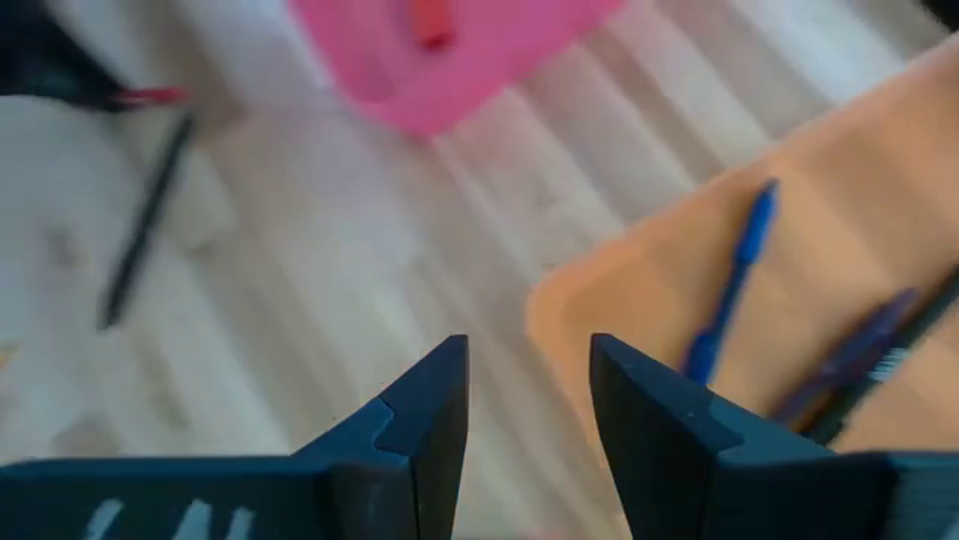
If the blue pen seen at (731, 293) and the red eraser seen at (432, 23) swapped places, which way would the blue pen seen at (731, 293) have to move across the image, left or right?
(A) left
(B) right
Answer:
(A) left
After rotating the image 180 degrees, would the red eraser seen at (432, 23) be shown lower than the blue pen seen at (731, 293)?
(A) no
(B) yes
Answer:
(B) yes
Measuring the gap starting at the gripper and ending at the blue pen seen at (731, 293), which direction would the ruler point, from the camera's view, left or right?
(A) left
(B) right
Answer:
(B) right
